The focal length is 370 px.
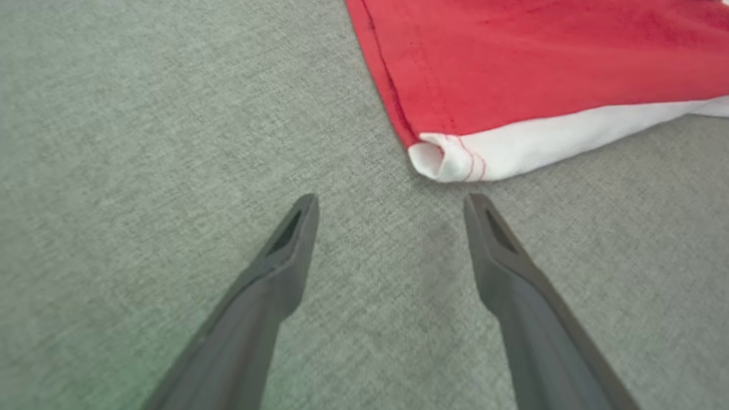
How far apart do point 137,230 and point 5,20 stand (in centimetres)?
10.5

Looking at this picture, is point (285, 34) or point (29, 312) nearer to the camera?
point (29, 312)

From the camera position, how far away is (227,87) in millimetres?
119

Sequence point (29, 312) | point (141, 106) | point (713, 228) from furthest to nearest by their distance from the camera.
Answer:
point (713, 228)
point (141, 106)
point (29, 312)

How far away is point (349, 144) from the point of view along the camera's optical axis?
116 mm

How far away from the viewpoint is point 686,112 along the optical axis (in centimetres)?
14.8

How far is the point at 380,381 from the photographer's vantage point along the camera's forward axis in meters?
0.090

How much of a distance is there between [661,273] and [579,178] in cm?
4.1

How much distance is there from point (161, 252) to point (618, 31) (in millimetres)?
192

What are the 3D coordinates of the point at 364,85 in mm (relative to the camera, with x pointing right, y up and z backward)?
(0, 43, -129)

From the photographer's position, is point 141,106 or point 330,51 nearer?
point 141,106

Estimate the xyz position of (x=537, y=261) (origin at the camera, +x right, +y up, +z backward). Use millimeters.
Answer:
(52, -17, -110)

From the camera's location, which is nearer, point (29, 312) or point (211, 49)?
point (29, 312)

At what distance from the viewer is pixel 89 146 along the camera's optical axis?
10.4cm

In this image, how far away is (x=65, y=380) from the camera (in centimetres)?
8.0

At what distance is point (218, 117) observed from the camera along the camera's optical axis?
114mm

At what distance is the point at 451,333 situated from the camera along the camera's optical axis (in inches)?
3.81

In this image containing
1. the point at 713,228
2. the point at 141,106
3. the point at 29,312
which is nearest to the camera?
the point at 29,312

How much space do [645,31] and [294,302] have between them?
0.183 meters

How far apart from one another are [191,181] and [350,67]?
68 millimetres

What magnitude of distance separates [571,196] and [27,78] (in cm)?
18.2

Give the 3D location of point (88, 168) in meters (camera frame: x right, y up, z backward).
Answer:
(-0.075, 0.010, -0.101)

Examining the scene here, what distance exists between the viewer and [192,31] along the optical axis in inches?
5.13
